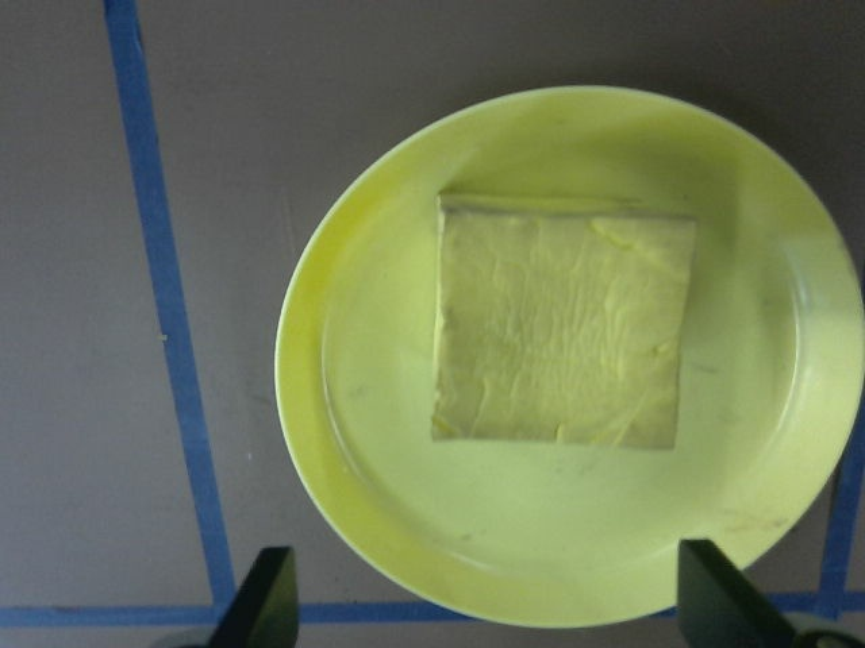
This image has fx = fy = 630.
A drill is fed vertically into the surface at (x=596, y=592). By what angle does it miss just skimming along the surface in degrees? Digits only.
45
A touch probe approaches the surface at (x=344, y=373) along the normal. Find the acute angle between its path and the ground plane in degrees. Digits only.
87
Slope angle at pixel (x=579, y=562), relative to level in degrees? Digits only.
20
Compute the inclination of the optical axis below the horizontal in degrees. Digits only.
73
